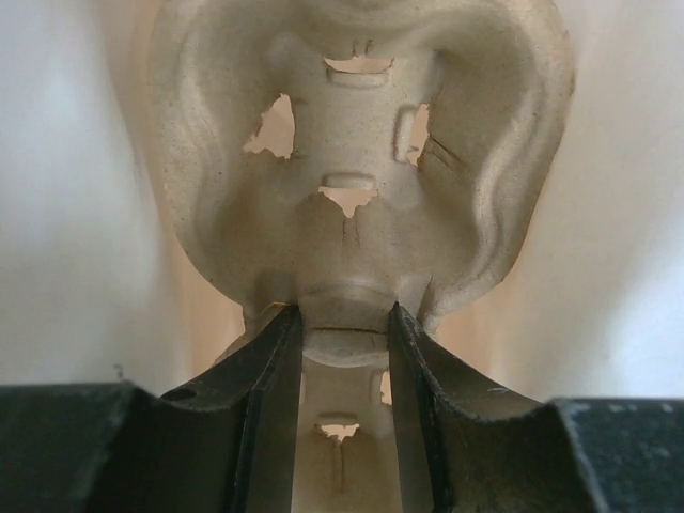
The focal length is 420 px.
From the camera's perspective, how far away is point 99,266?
0.217 m

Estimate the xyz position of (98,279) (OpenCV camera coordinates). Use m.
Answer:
(-0.131, 0.009, 0.217)

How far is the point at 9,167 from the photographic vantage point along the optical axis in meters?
0.184

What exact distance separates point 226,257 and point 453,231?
72mm

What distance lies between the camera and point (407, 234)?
5.69 inches

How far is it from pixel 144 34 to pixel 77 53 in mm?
30

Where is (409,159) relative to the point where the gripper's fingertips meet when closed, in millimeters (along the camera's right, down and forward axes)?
(23, -55, 1)

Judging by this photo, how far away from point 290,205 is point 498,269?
0.235 feet

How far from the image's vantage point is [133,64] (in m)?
0.176

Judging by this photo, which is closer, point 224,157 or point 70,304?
point 224,157

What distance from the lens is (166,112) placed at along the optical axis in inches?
4.04

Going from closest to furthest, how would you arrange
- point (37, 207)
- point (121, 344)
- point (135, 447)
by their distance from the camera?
1. point (135, 447)
2. point (37, 207)
3. point (121, 344)

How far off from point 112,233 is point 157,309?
1.86 inches

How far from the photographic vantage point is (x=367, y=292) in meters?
0.135

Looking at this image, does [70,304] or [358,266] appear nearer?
[358,266]

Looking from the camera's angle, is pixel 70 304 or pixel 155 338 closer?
pixel 70 304

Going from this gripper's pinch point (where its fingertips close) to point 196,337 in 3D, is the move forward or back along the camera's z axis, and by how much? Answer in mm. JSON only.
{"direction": "forward", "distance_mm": 91}

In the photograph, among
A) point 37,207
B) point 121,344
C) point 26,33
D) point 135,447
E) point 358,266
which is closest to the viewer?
point 135,447

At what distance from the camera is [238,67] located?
0.110m

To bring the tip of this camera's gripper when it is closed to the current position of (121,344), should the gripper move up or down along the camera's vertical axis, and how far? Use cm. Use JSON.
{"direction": "down", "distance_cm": 2.7}

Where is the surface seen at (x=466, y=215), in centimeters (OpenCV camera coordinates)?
(3.5, -1.4, 12.7)

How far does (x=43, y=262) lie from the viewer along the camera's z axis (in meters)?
0.205

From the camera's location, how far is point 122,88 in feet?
0.594

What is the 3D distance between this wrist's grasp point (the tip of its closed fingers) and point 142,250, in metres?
0.133

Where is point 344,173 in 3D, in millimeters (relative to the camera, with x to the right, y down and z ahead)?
(-2, -31, 147)

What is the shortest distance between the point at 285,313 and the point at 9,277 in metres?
0.164

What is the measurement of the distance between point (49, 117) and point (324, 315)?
153 mm
